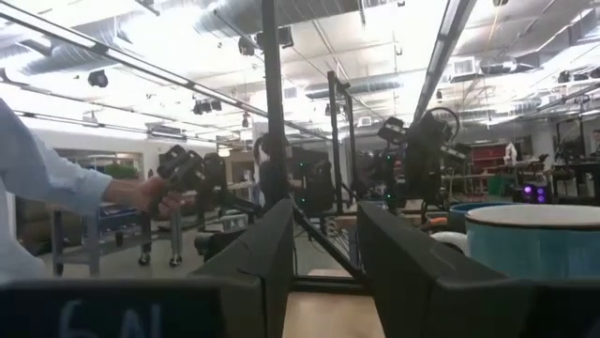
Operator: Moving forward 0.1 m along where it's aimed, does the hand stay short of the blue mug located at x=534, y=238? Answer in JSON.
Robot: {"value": false}
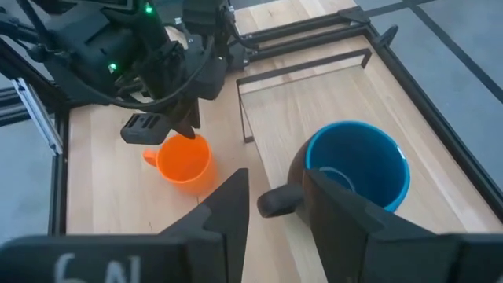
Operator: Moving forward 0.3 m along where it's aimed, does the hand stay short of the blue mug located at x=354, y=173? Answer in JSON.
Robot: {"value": false}
